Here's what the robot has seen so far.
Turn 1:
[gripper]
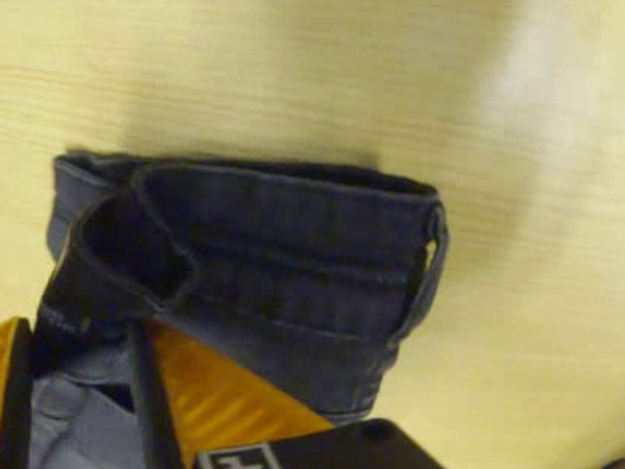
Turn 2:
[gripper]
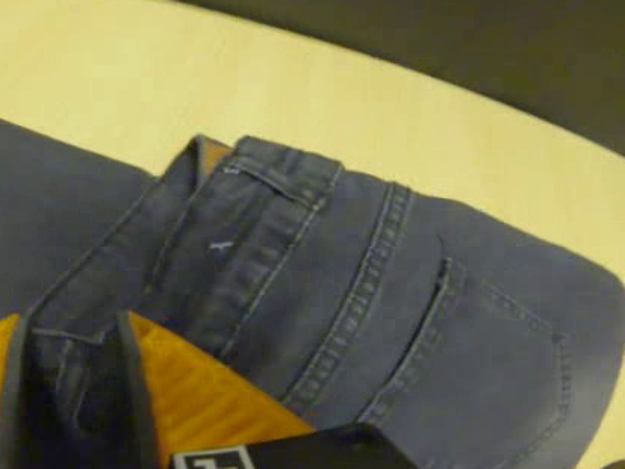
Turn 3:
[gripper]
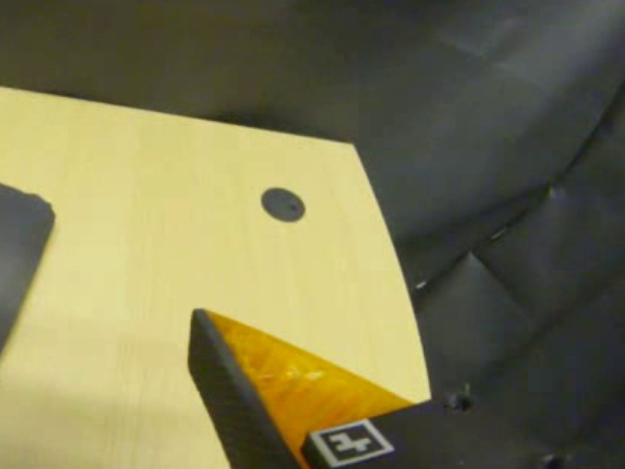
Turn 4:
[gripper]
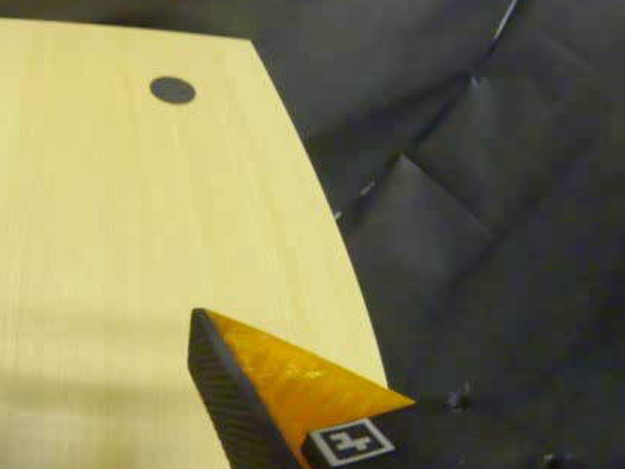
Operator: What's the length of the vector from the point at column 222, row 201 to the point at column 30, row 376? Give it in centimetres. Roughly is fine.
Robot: approximately 26 cm
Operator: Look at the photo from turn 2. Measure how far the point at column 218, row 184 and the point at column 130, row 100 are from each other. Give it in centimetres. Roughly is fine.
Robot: approximately 12 cm
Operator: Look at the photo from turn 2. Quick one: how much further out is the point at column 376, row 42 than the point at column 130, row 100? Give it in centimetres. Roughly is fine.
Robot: approximately 9 cm
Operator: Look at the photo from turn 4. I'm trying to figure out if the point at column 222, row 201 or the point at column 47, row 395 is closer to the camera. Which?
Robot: the point at column 47, row 395
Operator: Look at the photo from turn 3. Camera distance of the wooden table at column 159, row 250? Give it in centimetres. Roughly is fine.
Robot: approximately 47 cm
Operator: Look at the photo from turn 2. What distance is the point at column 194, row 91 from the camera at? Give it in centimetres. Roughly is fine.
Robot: approximately 31 cm
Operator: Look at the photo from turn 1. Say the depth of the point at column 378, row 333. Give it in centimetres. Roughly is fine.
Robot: approximately 17 cm
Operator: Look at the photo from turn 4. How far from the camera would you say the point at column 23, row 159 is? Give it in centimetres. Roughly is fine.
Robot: approximately 39 cm
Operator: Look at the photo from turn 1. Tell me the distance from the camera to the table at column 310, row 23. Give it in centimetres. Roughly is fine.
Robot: approximately 15 cm
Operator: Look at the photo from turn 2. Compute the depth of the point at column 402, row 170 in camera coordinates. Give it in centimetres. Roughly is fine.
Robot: approximately 34 cm
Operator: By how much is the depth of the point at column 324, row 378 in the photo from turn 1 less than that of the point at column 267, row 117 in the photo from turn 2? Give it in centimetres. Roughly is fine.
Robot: 14 cm
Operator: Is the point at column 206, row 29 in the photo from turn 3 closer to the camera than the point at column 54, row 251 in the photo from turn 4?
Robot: nope
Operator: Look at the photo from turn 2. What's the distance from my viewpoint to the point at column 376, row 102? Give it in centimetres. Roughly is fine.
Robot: approximately 37 cm
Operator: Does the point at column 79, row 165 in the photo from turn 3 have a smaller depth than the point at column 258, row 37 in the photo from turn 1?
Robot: nope
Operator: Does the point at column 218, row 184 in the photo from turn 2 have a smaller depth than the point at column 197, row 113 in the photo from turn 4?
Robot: yep
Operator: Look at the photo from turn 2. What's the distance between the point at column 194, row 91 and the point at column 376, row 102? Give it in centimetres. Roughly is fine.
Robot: approximately 15 cm
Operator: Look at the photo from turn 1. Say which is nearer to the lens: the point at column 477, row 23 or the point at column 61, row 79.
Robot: the point at column 477, row 23
